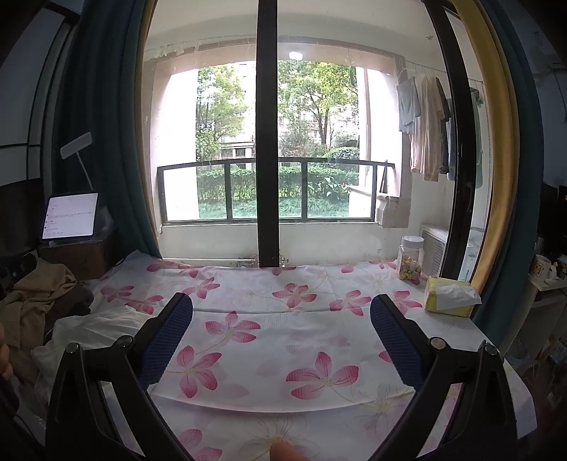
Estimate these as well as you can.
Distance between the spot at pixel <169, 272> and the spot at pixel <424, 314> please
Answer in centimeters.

68.2 centimeters

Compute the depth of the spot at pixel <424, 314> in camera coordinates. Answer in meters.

0.365 meters

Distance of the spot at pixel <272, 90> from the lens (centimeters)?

57.0 centimeters

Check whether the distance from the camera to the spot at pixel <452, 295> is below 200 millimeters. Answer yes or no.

no

